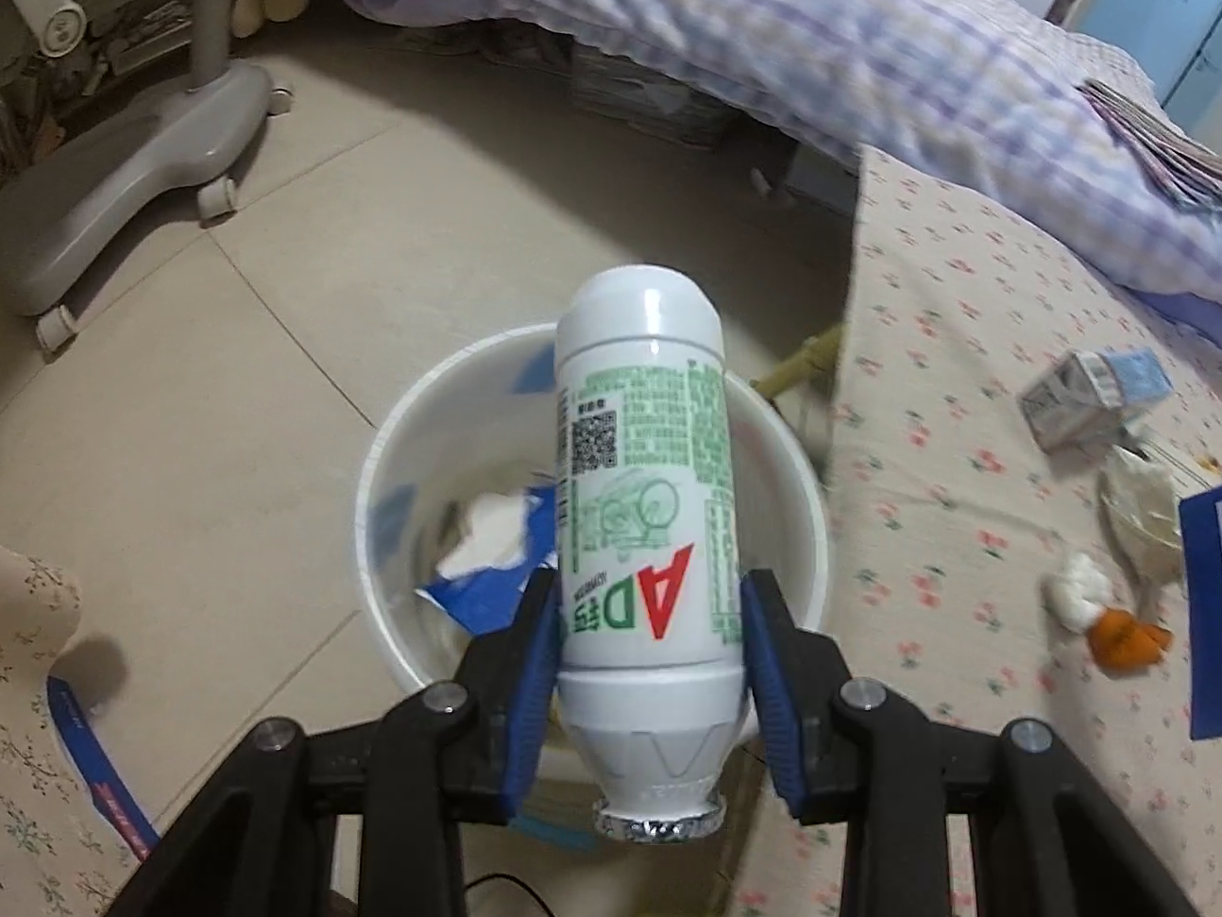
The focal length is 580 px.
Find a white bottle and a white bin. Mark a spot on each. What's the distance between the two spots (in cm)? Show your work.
White bottle: at (651, 676), depth ≈ 9.1 cm
White bin: at (472, 430), depth ≈ 26.1 cm
Gap across the image ≈ 9.4 cm
Depth gap = 26.1 − 9.1 = 17.0 cm
Straight-line distance = √(gap across the image² + depth gap²) = √(9.4² + 17.0²) = 19.4 cm
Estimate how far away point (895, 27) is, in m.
0.413
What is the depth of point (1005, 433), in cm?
26.0
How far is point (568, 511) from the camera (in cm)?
10.6
